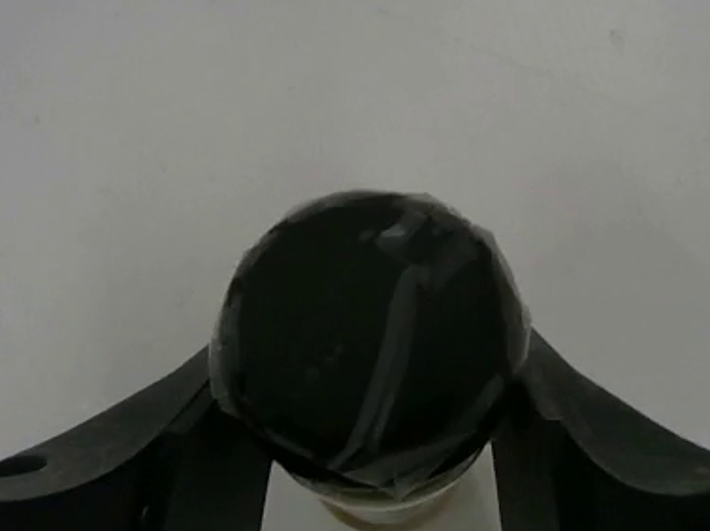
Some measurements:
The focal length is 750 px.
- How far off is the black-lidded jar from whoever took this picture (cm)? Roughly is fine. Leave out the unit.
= 10
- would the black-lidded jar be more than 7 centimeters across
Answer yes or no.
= No
